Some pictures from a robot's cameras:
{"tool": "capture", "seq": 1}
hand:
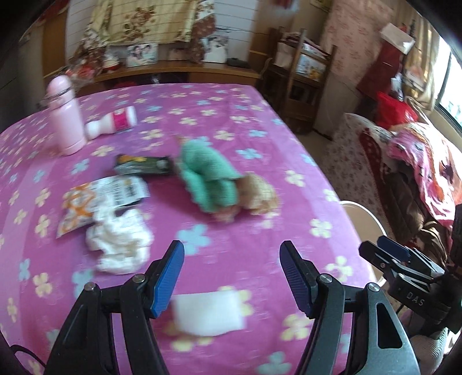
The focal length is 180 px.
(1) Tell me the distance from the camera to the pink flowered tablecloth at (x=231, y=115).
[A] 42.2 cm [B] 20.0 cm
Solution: A
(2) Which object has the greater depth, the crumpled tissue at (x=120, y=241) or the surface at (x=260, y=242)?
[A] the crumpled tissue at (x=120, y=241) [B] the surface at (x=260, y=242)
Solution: B
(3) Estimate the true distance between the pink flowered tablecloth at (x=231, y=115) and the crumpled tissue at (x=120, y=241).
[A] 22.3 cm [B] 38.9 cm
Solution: B
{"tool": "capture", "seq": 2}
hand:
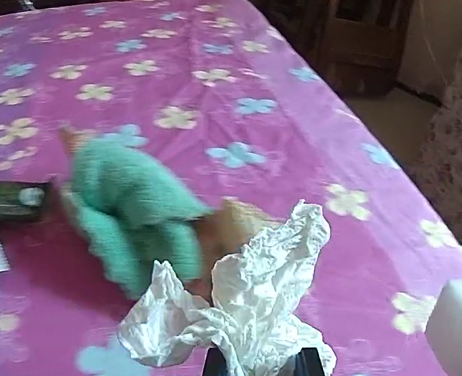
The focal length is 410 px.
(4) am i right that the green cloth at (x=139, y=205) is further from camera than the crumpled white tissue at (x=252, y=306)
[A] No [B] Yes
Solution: B
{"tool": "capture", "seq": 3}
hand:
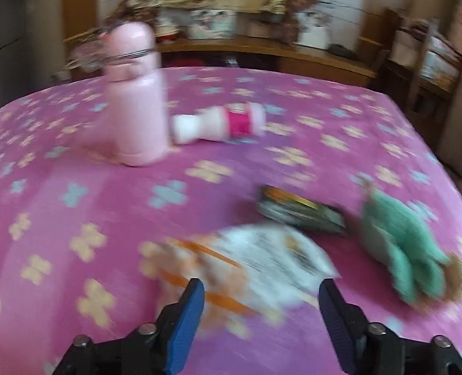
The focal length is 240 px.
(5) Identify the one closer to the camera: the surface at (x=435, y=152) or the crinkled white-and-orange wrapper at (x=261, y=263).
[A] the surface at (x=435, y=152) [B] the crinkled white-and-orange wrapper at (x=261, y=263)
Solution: B
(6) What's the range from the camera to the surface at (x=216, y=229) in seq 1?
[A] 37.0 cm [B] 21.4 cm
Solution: B
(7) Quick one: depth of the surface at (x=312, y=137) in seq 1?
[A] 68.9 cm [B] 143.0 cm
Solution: B
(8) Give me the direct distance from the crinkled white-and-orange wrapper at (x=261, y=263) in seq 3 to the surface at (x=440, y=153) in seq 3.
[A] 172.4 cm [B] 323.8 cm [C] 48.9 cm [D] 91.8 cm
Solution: A
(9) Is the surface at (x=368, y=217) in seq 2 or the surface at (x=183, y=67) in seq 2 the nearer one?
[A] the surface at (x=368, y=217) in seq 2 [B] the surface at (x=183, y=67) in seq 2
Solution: A
